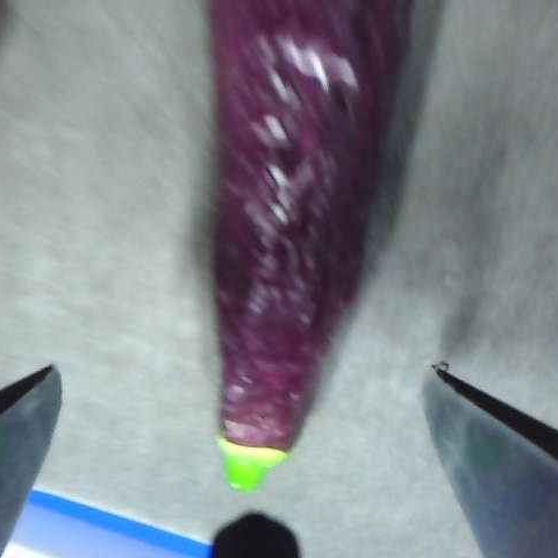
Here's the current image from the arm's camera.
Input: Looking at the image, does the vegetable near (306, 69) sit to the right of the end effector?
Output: Yes
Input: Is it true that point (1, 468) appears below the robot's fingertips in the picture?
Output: Yes
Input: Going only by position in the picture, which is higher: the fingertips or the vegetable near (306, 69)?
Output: The vegetable near (306, 69)
